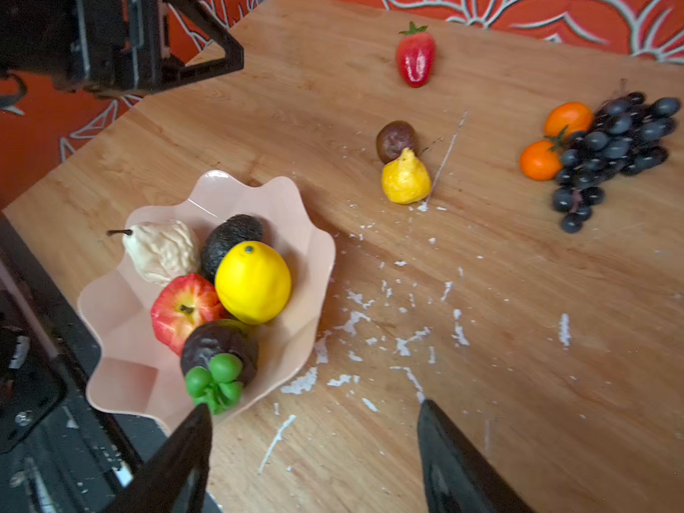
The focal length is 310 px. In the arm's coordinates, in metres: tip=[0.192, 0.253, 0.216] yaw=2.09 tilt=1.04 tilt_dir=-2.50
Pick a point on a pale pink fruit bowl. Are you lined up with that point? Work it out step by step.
Pale pink fruit bowl: pixel (121, 323)
Spot straight below the gripper: (363, 436)
Gap right in the image: about -0.232 m
Gap up in the image: about 0.094 m
Image right, in the arm's axes = (cos(yaw), sin(yaw)) = (cos(2.09), sin(2.09)) = (-0.496, 0.868)
Image up, in the arm's axes = (-sin(yaw), cos(yaw)) = (-0.868, -0.496)
Move = gap right * image right + gap up * image up = -0.232 * (-0.496, 0.868) + 0.094 * (-0.868, -0.496) = (0.033, -0.248) m
Goal = tip + move = (0.192, 0.253) + (0.033, -0.248) = (0.225, 0.005) m
Length of the move = sqrt(0.033^2 + (-0.248)^2) = 0.250 m
Lined up (within 0.02 m)? 0.250 >= 0.02, so no
